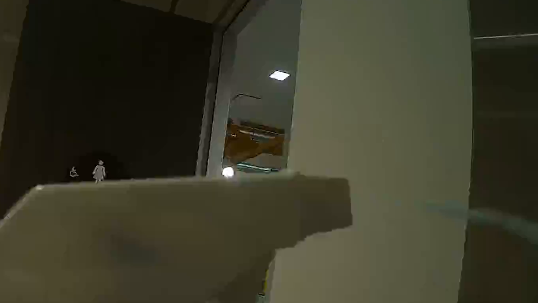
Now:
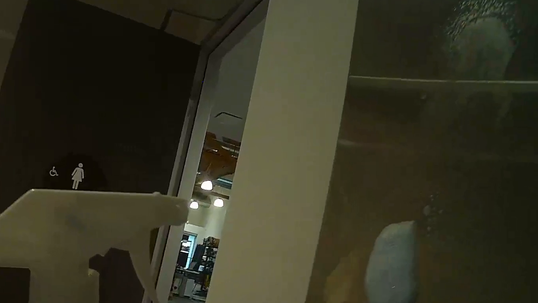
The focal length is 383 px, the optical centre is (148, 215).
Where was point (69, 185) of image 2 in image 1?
[90, 181]
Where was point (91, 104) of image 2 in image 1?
[106, 98]
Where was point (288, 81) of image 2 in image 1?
[351, 31]
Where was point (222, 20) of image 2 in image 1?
out of view
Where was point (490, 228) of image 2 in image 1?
out of view
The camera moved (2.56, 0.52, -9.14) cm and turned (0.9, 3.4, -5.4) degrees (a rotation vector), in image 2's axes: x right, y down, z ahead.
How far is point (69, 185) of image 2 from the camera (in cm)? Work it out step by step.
Match in image 1: (90, 181)
Lens distortion: small
With the camera's turn undone = (90, 181) rotated by (-0.9, -3.4, 5.4) degrees = (70, 180)
Disparity in y = 180 − 185 = -5 px, too small to triangulate
Depth by eye ≈ 180.7 cm
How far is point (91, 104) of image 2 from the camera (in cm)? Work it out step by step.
Match in image 1: (106, 98)
Lens distortion: small
With the camera's turn undone = (106, 98) rotated by (-0.9, -3.4, 5.4) degrees = (94, 99)
Disparity in y = 99 − 104 = -5 px, too small to triangulate
Depth by eye ≈ 183.9 cm
